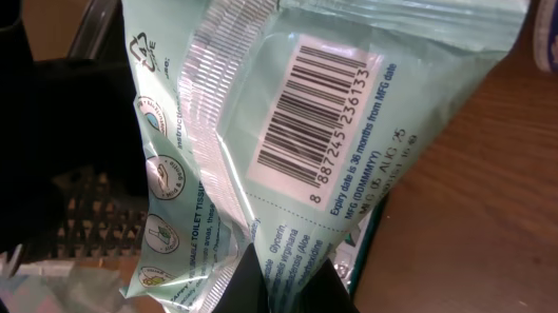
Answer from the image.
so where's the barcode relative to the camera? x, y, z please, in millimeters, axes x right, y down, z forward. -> [8, -10, 61]
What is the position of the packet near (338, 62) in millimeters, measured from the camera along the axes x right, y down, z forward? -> [10, -15, 61]
